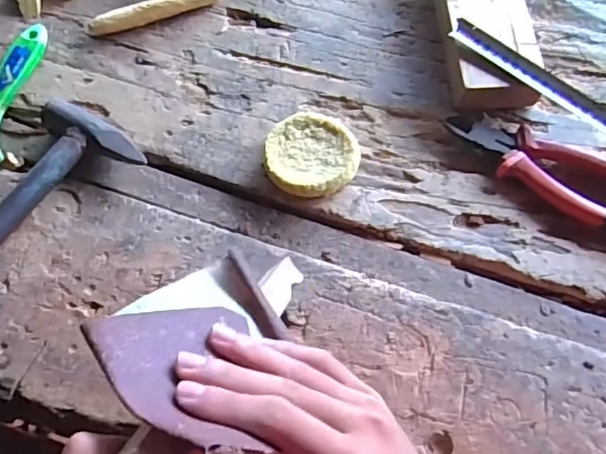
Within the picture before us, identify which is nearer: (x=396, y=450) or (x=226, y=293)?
(x=396, y=450)

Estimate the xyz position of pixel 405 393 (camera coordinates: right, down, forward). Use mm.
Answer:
(72, 116, 386)

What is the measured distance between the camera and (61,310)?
41.1cm

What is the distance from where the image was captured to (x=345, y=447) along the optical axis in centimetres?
25.8

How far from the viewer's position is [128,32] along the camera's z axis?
20.13 inches

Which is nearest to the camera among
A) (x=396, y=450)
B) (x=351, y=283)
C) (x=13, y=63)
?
(x=396, y=450)

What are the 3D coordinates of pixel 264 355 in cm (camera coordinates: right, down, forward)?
(-2.0, 6.9, 30.3)

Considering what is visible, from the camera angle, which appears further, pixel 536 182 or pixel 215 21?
pixel 215 21

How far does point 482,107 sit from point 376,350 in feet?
0.75

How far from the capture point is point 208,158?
462mm

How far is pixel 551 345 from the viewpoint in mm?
397

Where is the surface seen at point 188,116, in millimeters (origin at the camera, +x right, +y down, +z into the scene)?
(-101, -98, 477)

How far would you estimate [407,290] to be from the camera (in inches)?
16.45

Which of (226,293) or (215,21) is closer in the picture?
(226,293)

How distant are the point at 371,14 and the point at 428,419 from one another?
370 mm

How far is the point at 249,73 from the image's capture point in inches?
19.40

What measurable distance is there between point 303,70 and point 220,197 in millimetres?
145

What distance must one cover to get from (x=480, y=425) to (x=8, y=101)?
45.5 centimetres

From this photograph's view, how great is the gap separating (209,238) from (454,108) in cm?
24.1

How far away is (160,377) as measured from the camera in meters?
0.27

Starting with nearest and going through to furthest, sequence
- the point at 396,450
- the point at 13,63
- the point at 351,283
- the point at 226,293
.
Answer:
the point at 396,450, the point at 226,293, the point at 351,283, the point at 13,63

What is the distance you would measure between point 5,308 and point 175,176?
15.4 cm

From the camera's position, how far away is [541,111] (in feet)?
1.57
